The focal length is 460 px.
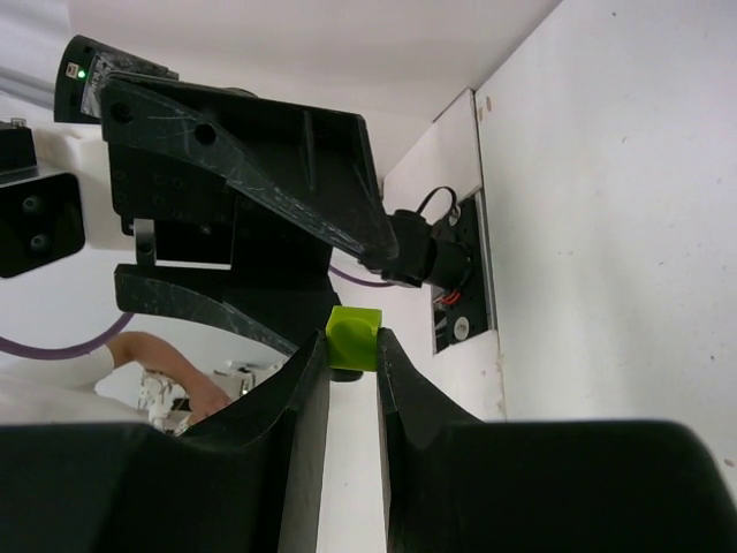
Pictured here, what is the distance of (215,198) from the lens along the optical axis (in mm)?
206

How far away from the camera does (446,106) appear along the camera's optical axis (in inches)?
29.21

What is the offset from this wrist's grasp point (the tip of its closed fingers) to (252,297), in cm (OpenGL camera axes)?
(-4.7, 1.1, -5.2)

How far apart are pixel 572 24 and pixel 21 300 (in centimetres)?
133.7

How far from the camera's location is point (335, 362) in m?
0.143

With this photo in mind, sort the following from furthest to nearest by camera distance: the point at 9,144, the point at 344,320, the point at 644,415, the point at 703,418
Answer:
the point at 644,415 → the point at 703,418 → the point at 9,144 → the point at 344,320

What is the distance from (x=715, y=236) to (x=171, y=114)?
0.377 m

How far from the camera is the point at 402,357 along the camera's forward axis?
0.377 feet

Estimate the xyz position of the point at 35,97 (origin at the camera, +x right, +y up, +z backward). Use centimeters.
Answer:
(-53.0, 28.8, -71.1)

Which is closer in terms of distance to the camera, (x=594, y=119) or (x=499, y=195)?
(x=594, y=119)

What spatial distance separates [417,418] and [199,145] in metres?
0.136

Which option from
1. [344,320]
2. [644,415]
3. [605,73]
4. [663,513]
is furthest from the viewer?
[605,73]

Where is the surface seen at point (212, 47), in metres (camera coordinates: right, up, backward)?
(-0.228, 0.333, -0.648)

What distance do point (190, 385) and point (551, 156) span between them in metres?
0.733

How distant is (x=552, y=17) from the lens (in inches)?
22.14

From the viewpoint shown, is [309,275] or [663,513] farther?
[309,275]

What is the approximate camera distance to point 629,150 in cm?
42.2

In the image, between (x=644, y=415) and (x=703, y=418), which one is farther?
(x=644, y=415)

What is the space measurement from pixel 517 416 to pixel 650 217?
0.233 metres

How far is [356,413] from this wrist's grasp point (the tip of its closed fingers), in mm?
710

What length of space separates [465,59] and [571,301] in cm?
40.4

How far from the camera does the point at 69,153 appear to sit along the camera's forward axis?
0.201m

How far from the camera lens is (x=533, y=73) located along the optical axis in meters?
0.574

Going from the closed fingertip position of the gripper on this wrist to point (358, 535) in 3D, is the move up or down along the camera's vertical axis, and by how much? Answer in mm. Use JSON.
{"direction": "down", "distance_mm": 391}

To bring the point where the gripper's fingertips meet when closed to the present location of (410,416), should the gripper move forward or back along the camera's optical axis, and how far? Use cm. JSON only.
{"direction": "back", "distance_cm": 7.1}

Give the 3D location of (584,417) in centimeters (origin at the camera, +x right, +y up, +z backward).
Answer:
(19.2, -12.4, -40.7)

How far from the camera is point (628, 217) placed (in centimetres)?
41.0
